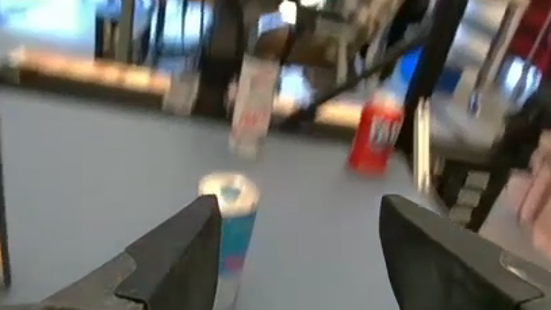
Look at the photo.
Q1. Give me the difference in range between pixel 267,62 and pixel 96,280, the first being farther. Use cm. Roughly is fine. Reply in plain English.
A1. 59 cm behind.

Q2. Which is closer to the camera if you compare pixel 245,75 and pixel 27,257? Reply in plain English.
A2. Pixel 27,257 is the nearer one.

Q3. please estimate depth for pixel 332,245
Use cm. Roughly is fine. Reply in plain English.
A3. Somewhere near 58 cm.

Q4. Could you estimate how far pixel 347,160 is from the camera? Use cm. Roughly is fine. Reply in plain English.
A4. Estimated at 81 cm.

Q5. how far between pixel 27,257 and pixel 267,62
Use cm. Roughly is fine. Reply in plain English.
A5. 40 cm

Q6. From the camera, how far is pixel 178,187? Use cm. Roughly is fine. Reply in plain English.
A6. Around 61 cm.

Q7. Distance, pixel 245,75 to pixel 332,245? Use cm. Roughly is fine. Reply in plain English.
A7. ~28 cm

